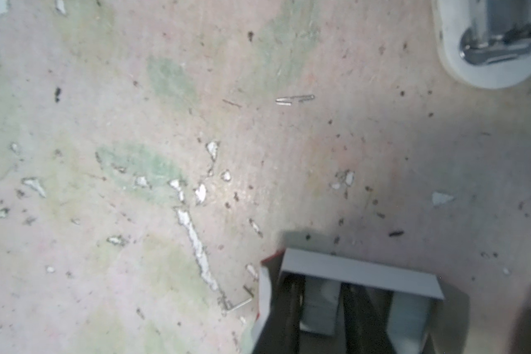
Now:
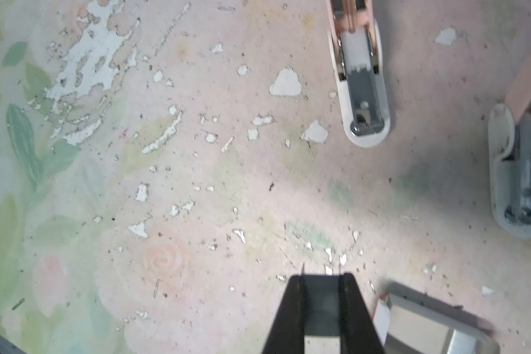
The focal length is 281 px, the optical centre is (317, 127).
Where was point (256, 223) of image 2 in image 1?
[53, 162]
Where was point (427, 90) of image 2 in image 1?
out of view
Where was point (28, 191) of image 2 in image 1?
out of view
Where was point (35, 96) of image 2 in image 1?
out of view
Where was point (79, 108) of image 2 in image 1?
out of view
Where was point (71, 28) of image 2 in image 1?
out of view
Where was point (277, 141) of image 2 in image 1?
[42, 7]
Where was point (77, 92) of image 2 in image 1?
out of view
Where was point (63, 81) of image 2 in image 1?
out of view
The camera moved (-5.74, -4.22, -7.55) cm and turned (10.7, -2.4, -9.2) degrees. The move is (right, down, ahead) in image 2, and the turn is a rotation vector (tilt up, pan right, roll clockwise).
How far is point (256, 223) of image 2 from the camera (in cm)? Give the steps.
Same point in image 1: (53, 162)
Lens distortion: small, but non-square pixels can throw off triangulation
Depth ≈ 18.3 cm
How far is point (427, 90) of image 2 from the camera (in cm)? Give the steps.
Same point in image 1: out of view, so can't triangulate
Depth ≈ 16.6 cm
